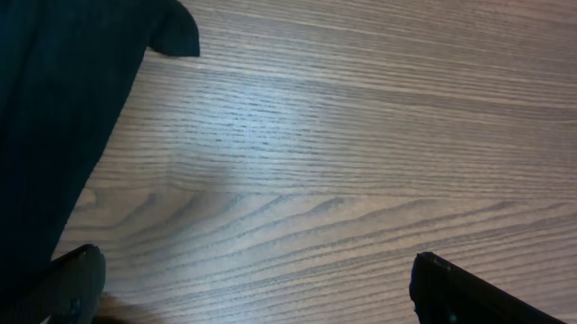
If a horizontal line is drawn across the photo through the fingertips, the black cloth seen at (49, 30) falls above it.
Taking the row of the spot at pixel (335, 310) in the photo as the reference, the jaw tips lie above it.
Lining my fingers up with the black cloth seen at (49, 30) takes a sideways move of 125 millimeters left.
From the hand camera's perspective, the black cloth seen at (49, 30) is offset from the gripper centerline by 52 millimeters up.
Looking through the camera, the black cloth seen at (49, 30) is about 192 millimeters away.
